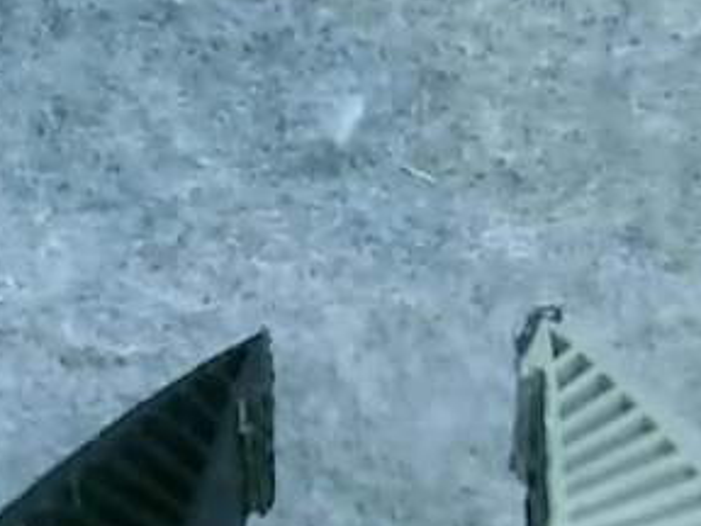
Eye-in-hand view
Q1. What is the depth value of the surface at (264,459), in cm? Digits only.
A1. 12.8

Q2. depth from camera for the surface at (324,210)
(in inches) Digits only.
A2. 5.4

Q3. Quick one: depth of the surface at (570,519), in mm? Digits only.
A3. 96

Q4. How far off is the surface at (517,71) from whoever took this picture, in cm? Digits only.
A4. 13.1

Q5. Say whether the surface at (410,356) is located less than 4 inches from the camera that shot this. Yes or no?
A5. no

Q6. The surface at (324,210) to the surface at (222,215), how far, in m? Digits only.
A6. 0.013

